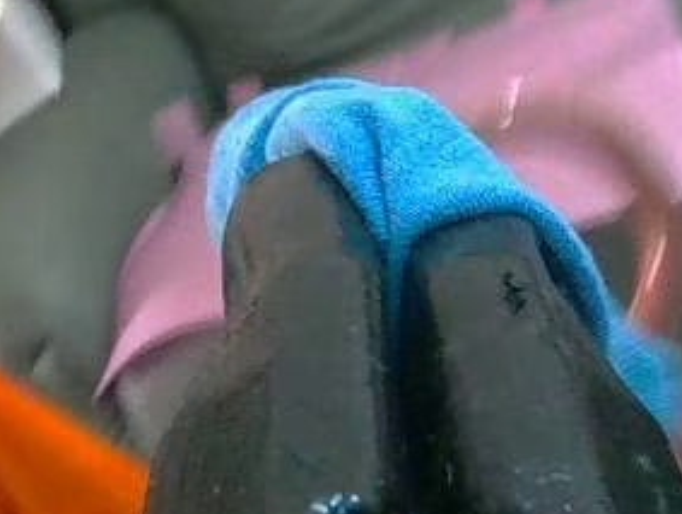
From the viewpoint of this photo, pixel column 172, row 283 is 34.2 inches away.
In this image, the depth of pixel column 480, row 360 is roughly 2.6 inches.
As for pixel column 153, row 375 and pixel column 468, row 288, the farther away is pixel column 153, row 375.
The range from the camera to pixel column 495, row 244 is 3.1 inches.
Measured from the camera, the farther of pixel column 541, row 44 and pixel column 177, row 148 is pixel column 177, row 148.
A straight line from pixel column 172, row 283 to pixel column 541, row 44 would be 15.9 inches long.
